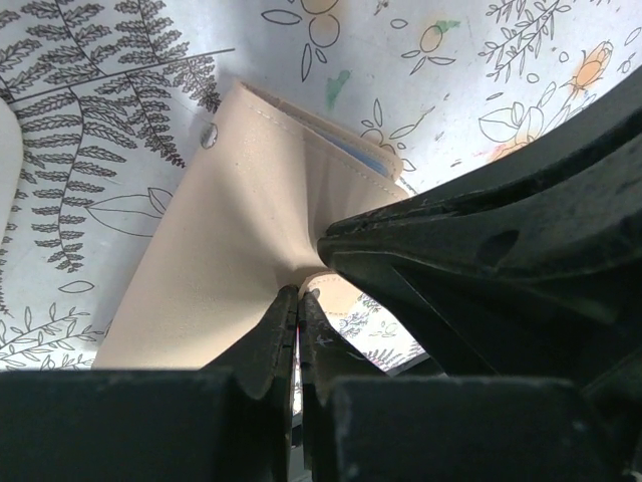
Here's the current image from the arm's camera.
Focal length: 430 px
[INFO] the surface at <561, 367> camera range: 89 mm
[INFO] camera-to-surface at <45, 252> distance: 117 mm
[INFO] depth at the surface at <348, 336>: 213 mm
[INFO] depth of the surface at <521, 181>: 82 mm
